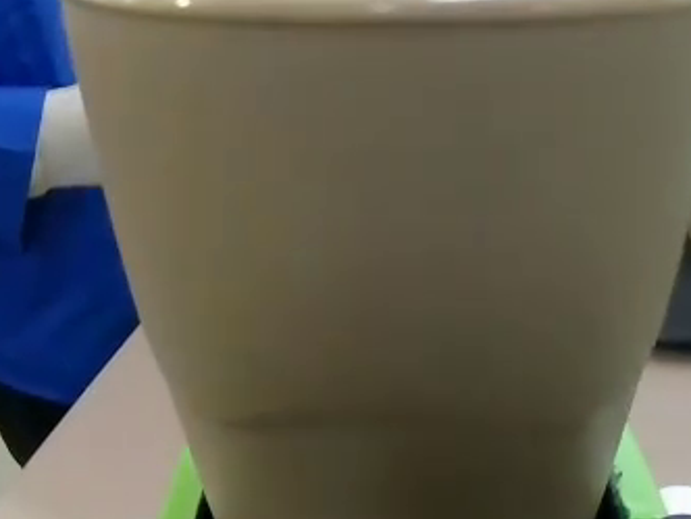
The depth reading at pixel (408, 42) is 5.2 centimeters.
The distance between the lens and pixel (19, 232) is 54.8 centimeters.
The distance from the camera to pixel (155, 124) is 6.1 centimeters.
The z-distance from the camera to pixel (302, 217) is 6.1 centimeters.
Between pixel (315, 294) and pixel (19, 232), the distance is 54.3 centimeters.
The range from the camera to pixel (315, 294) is 6.6 centimeters.
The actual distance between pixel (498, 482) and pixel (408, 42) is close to 5.3 centimeters.
